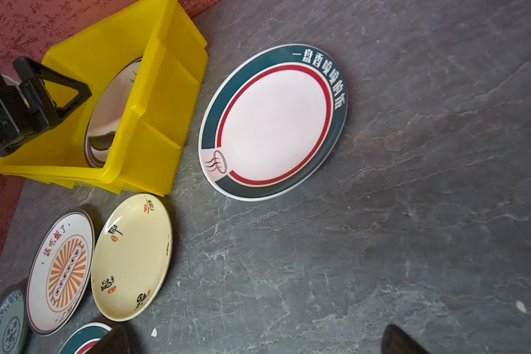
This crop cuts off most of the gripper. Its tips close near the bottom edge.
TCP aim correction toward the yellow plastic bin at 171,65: Left 4 inches; up 3 inches.
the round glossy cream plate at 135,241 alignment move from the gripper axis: Left 6 inches; down 5 inches.
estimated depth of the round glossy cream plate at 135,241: 14 inches.
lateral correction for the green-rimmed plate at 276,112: Right.
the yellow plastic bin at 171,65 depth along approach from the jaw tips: 12 inches.
